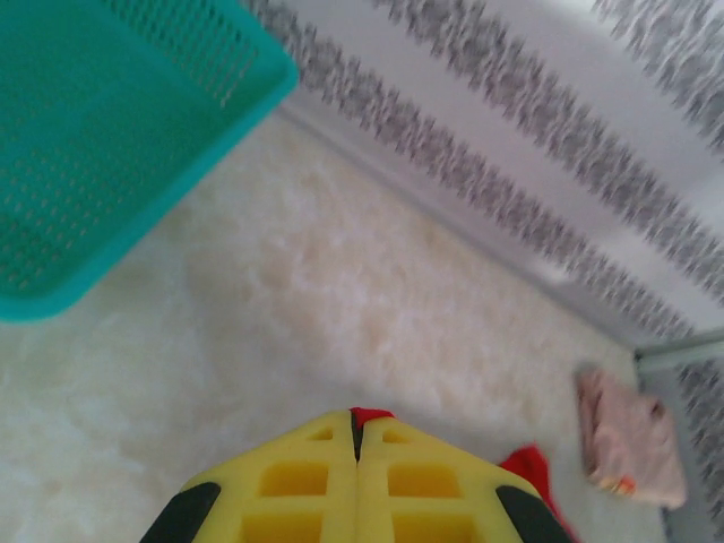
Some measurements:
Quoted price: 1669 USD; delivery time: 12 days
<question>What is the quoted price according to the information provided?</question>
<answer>1669 USD</answer>
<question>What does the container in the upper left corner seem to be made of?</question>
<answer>It seems to be made of plastic.</answer>
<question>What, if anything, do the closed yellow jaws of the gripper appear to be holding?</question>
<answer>A piece of red material</answer>
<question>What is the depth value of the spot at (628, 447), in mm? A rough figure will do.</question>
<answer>~676 mm</answer>
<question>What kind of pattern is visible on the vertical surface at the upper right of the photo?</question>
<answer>Grey floral-like bands</answer>
